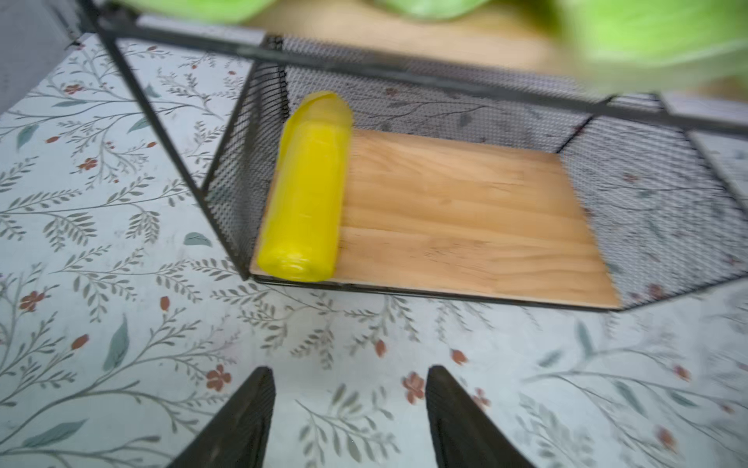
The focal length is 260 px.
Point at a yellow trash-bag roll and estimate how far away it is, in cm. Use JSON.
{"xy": [300, 234], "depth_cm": 15.9}
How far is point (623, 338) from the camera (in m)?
0.197
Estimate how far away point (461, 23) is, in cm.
6.4
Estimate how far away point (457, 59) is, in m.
0.070
